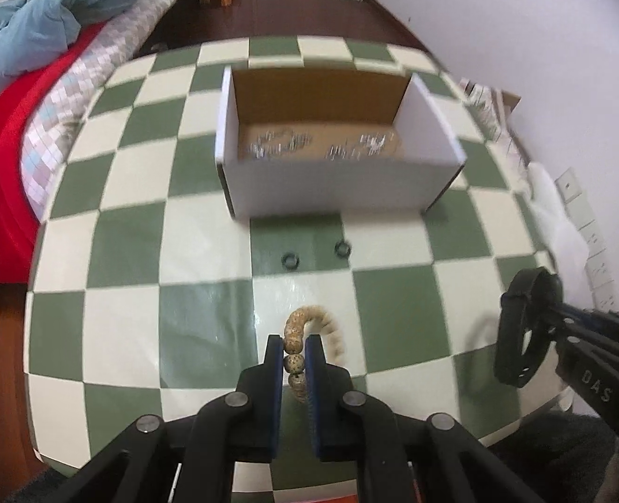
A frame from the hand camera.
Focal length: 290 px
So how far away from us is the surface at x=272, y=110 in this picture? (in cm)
27 cm.

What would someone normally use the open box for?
Holding or storing things

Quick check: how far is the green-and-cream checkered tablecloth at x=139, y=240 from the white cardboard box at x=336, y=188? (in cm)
17 cm.

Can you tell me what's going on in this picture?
A robot gripper is positioned over a beaded bracelet on a green-and-cream checkered table, with an open box holding some shiny metallic items and two small dark rings nearby.

